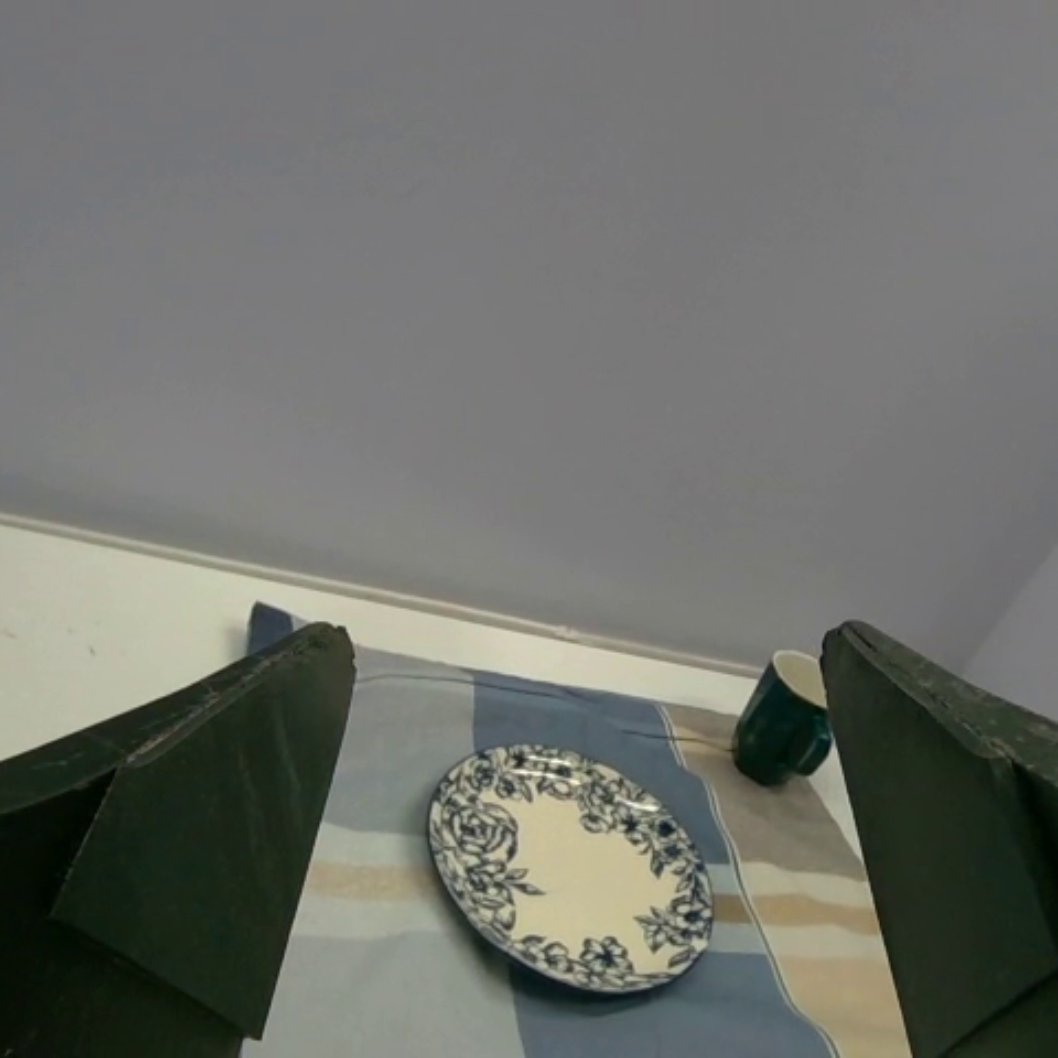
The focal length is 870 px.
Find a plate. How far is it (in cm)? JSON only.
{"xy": [578, 876], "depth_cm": 60.8}
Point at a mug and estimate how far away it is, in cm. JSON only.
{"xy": [783, 728], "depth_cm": 77.6}
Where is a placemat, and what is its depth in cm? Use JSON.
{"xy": [386, 970], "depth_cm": 48.7}
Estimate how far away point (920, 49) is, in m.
0.699
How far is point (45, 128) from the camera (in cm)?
57.8
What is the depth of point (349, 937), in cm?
49.4
